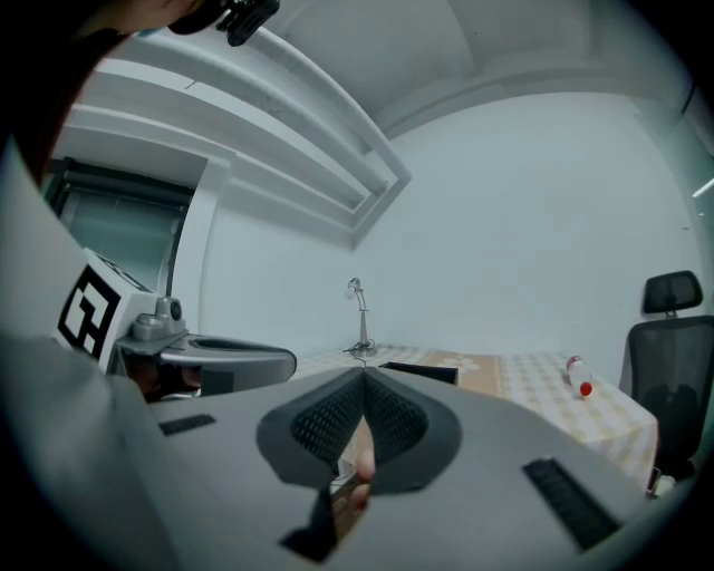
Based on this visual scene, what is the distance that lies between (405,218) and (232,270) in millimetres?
1023

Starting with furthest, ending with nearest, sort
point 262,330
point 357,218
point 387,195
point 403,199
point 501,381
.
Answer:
point 357,218 > point 387,195 > point 403,199 > point 262,330 > point 501,381

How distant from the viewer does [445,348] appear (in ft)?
2.648

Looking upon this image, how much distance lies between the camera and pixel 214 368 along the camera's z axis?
78 mm

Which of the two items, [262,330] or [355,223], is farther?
[355,223]

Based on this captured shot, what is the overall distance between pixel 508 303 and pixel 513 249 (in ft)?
0.880

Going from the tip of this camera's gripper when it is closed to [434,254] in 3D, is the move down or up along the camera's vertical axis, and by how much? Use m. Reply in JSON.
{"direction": "up", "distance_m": 0.223}

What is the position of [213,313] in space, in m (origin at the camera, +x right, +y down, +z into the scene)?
(-0.618, 0.123, 0.561)

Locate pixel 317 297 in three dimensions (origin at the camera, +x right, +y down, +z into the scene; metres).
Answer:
(-0.269, 0.077, 0.995)

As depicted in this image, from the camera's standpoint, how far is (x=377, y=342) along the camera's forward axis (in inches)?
42.17

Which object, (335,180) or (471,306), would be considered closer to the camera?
(471,306)

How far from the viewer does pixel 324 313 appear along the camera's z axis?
1017 mm

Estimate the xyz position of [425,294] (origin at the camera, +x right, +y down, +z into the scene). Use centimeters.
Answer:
(36.1, 5.9, 91.2)

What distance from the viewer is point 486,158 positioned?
71.5cm

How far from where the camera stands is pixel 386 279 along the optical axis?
1085 millimetres

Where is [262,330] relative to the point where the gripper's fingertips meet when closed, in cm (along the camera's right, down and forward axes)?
(-46.6, 16.8, 61.3)

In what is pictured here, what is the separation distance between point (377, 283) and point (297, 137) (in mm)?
1114

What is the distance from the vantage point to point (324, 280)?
1.051 m

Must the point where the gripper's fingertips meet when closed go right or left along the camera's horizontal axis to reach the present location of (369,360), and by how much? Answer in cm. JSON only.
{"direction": "right", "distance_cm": 4.7}

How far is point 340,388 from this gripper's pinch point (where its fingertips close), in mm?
33

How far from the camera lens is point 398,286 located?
1026 millimetres

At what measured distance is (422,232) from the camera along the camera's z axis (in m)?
0.960

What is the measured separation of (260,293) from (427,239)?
95.3 centimetres

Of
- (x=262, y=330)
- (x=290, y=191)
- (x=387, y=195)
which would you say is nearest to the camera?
(x=262, y=330)

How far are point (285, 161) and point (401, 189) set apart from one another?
0.795 metres

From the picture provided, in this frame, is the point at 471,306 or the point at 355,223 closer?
the point at 471,306

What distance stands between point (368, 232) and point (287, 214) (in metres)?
0.588
